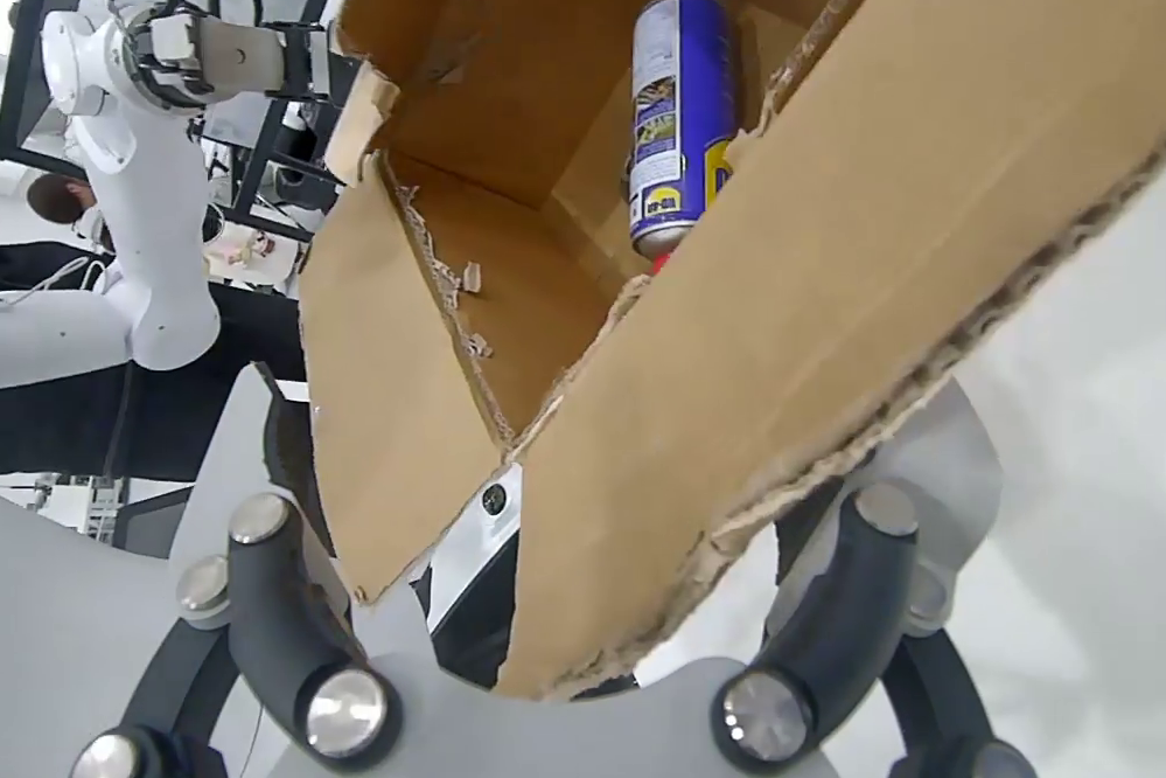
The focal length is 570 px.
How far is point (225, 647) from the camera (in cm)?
7.8
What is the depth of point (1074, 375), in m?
0.223
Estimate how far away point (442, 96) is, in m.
0.419
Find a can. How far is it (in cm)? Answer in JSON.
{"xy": [681, 46], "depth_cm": 33.9}
